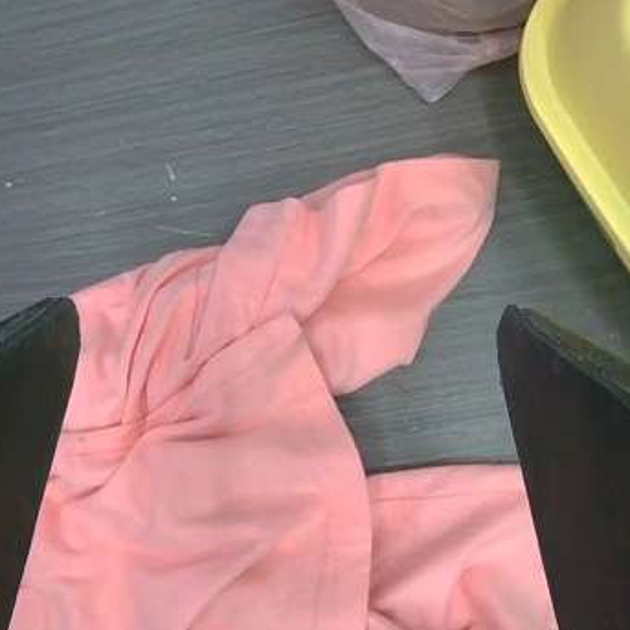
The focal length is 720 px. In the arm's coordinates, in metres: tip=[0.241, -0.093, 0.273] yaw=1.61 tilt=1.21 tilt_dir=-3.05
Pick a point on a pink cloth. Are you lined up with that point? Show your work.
Pink cloth: at (215, 533)
Going straight down, the gripper lands at: (348, 415)
Offset right in the image ≈ -0.062 m
Offset up in the image ≈ -0.059 m
Image right, in the arm's axes = (cos(yaw), sin(yaw)) = (cos(1.61), sin(1.61)) = (-0.039, 0.999)
Image up, in the arm's axes = (-sin(yaw), cos(yaw)) = (-0.999, -0.039)
Move = offset right × image right + offset up × image up = -0.062 × (-0.039, 0.999) + (-0.059) × (-0.999, -0.039) = (0.061, -0.060) m
Goal = tip + move = (0.241, -0.093) + (0.061, -0.060) = (0.302, -0.153) m
Length of the move = √(0.061² + (-0.060)²) = 0.086 m
Lined up (within 0.02 m)? 0.086 ≥ 0.02, so no
